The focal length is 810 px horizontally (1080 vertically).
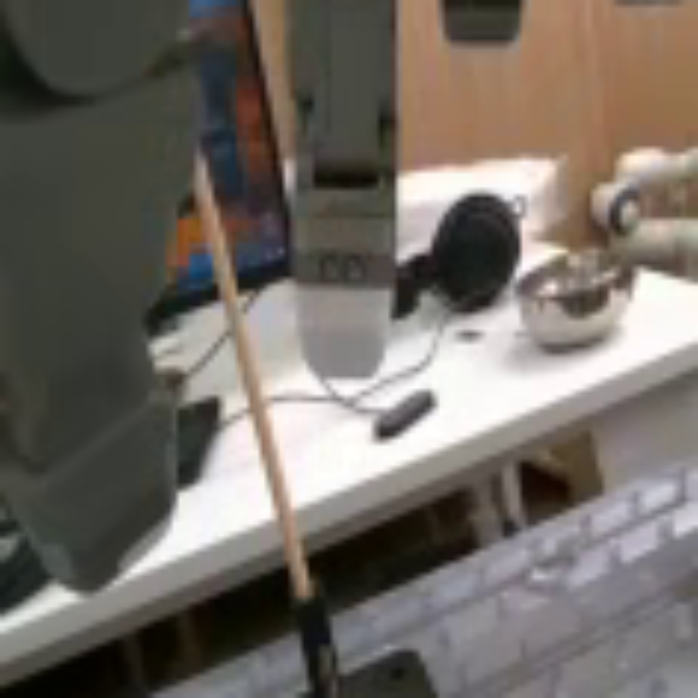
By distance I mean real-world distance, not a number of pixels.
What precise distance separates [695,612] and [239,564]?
0.42 meters

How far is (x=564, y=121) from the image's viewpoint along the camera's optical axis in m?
2.66

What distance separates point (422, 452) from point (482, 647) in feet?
1.17

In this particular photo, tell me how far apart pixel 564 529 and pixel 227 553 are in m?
0.34

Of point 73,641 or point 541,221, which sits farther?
point 541,221

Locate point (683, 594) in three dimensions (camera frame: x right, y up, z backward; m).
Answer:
(0.124, -0.069, -0.292)

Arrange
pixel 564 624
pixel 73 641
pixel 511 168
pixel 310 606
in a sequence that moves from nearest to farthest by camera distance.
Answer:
pixel 310 606 < pixel 564 624 < pixel 73 641 < pixel 511 168

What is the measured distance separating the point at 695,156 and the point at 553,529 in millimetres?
2528

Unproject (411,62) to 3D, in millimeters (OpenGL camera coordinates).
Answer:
(200, 686, -2546)

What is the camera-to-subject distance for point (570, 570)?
1.073 feet

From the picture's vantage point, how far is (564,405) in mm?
668

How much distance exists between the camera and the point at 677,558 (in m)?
0.31

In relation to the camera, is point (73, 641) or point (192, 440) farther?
point (192, 440)

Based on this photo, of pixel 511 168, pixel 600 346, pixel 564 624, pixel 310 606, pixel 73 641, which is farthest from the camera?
pixel 511 168

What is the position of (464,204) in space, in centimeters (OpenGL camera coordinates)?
(14.1, 13.3, -97.7)

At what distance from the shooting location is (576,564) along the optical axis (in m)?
0.33

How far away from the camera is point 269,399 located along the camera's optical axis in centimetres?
87.5

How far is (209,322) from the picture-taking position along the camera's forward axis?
4.213 ft

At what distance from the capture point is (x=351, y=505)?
64.9 cm

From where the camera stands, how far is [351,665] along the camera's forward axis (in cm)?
32.0

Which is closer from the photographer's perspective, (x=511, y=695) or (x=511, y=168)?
(x=511, y=695)

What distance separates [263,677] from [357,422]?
42.6cm

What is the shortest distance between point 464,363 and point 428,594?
0.48 m
